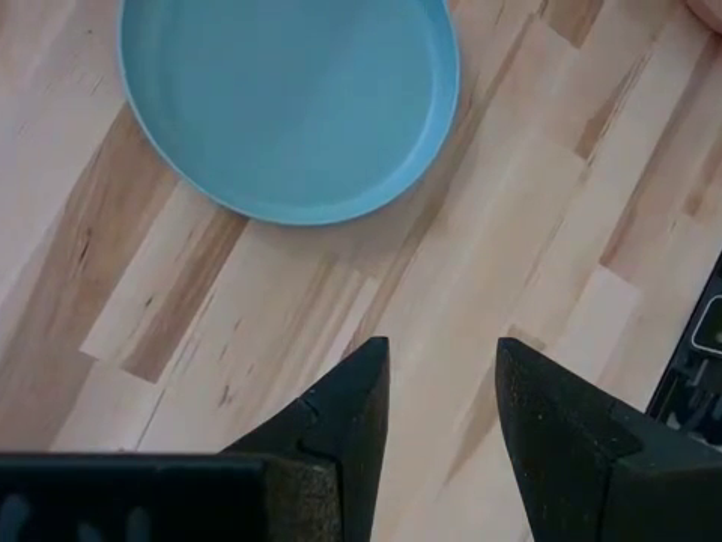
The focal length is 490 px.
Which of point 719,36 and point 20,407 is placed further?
point 719,36

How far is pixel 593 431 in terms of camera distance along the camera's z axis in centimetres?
6.3

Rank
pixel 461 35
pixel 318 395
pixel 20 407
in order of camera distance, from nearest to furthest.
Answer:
1. pixel 318 395
2. pixel 20 407
3. pixel 461 35

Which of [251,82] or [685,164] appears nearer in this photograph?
[251,82]

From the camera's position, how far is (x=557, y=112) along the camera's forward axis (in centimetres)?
32.6

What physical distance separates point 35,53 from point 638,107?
379mm

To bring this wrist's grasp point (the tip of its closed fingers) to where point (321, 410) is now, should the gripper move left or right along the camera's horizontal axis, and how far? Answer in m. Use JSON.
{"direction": "left", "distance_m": 0.026}

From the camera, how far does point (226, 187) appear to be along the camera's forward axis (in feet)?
0.94

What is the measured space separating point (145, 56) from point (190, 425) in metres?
0.21

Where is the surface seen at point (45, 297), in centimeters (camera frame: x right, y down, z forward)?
(-17.0, 1.4, 27.8)

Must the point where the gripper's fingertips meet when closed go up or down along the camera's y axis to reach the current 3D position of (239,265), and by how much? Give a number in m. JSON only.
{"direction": "up", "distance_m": 0.023}

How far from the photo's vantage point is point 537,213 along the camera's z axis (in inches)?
12.87

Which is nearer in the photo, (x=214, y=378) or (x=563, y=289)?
(x=214, y=378)

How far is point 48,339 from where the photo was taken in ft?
0.92

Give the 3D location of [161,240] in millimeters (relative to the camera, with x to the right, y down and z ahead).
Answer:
(-112, -17, 287)

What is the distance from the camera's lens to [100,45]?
27.8cm

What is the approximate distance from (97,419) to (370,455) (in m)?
0.26

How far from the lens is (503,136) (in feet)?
1.05

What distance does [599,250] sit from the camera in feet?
1.10

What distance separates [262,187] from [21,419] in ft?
0.59

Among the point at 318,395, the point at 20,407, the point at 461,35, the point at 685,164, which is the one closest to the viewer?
the point at 318,395

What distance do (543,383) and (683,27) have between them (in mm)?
392

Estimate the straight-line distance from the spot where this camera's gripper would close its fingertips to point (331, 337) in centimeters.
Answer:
20.3

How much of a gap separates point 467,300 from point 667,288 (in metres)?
0.16

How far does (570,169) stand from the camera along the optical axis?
1.082 feet

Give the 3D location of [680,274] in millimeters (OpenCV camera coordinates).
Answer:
(244, 3, 349)

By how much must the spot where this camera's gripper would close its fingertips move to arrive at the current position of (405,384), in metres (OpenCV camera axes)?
(0.009, 0.054, 0.208)
